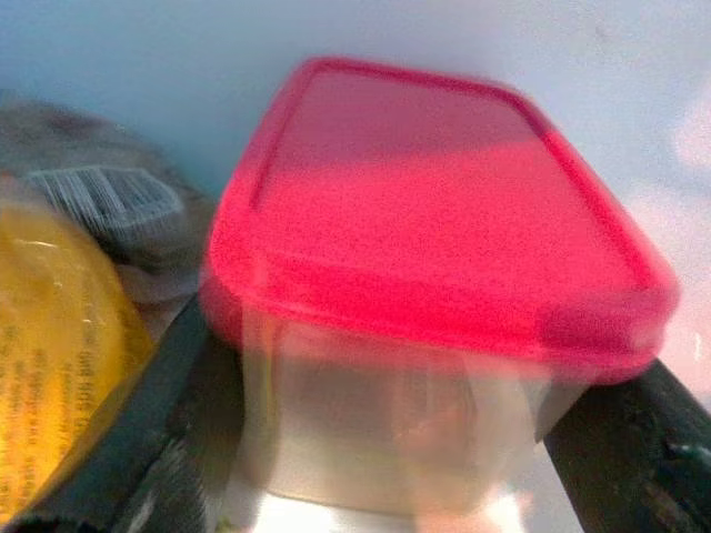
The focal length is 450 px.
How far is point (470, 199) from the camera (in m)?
0.077
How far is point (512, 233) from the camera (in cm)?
7.1
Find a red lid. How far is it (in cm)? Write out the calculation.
Location: (403, 204)
Edge pixels: (227, 188), (648, 243)
Span in the image = √((648 − 227)² + (243 − 188)²) = 425 px
Actual span ≈ 7.3 cm
Distance from the camera = focal length × actual span ÷ span in the image = 450 × 7.3 ÷ 425 = 7.7 cm
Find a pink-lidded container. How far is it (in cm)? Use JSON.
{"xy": [426, 274], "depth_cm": 6.2}
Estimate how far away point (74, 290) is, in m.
0.078
